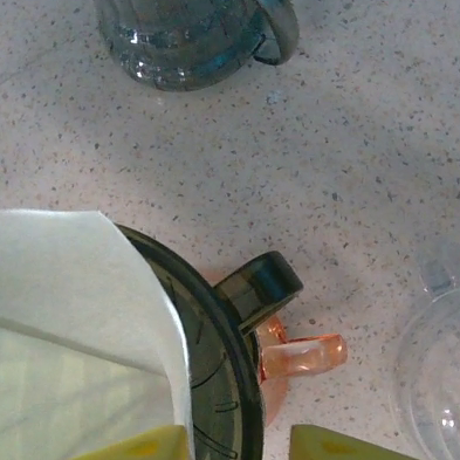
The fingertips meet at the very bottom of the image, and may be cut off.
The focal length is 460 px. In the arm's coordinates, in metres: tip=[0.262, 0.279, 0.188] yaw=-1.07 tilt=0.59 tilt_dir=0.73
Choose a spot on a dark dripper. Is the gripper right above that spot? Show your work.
Dark dripper: pixel (232, 379)
Spot straight below the gripper: (247, 431)
Offset right in the image ≈ -0.003 m
Offset up in the image ≈ 0.012 m
Image right, in the arm's axes = (cos(yaw), sin(yaw)) = (cos(-1.07), sin(-1.07)) = (0.480, -0.877)
Image up, in the arm's axes = (-sin(yaw), cos(yaw)) = (0.877, 0.480)
Move = offset right · image right + offset up · image up = -0.003 · (0.480, -0.877) + 0.012 · (0.877, 0.480) = (0.009, 0.008) m
Target = tip + move = (0.262, 0.279) + (0.009, 0.008) = (0.271, 0.287) m
Length of the move = √(0.009² + 0.008²) = 0.012 m
Lined up (within 0.02 m)? 0.012 < 0.02, so yes
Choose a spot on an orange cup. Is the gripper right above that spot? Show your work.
Orange cup: pixel (306, 358)
Spot straight below the gripper: (247, 431)
Offset right in the image ≈ 0.014 m
Offset up in the image ≈ 0.011 m
Image right, in the arm's axes = (cos(yaw), sin(yaw)) = (cos(-1.07), sin(-1.07)) = (0.480, -0.877)
Image up, in the arm's axes = (-sin(yaw), cos(yaw)) = (0.877, 0.480)
Move = offset right · image right + offset up · image up = 0.014 · (0.480, -0.877) + 0.011 · (0.877, 0.480) = (0.016, -0.007) m
Target = tip + move = (0.262, 0.279) + (0.016, -0.007) = (0.278, 0.272) m
Length of the move = √(0.016² + (-0.007)²) = 0.017 m
Lined up (within 0.02 m)? 0.017 < 0.02, so yes
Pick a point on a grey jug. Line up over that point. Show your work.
Grey jug: pixel (189, 27)
Spot straight below the gripper: (247, 431)
Offset right in the image ≈ -0.040 m
Offset up in the image ≈ 0.178 m
Image right, in the arm's axes = (cos(yaw), sin(yaw)) = (cos(-1.07), sin(-1.07)) = (0.480, -0.877)
Image up, in the arm's axes = (-sin(yaw), cos(yaw)) = (0.877, 0.480)
Move = offset right · image right + offset up · image up = -0.040 · (0.480, -0.877) + 0.178 · (0.877, 0.480) = (0.137, 0.121) m
Target = tip + move = (0.262, 0.279) + (0.137, 0.121) = (0.399, 0.400) m
Length of the move = √(0.137² + 0.121²) = 0.183 m
Lined up to begin with (within 0.02 m)? 0.183 ≥ 0.02, so no
